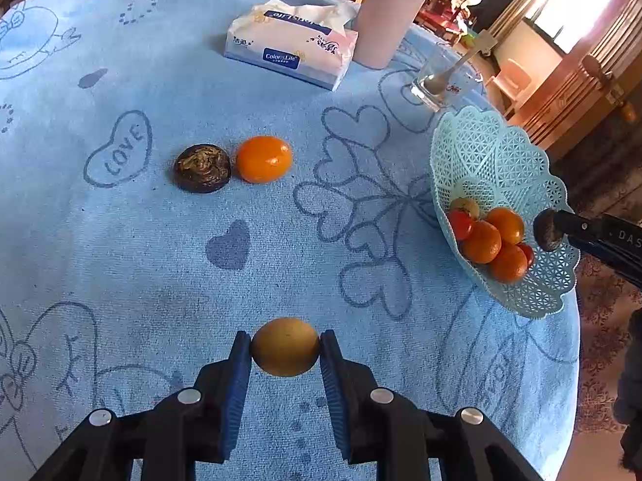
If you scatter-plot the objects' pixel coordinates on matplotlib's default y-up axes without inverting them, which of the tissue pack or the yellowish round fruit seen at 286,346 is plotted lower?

The tissue pack.

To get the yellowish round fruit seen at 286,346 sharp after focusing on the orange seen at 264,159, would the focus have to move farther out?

No.

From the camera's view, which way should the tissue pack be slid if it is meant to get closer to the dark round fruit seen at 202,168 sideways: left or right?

Left.

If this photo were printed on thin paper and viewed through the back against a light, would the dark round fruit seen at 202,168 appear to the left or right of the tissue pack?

Right.

